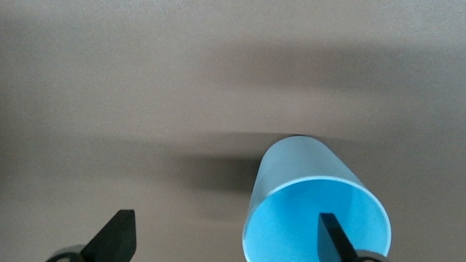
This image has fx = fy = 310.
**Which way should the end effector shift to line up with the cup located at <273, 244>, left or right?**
Hmm, right.

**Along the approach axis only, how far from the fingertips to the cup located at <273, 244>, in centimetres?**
Around 2.8 centimetres to go.

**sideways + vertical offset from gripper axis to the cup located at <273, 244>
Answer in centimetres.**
The gripper should go 2.7 centimetres right and 2.3 centimetres down.

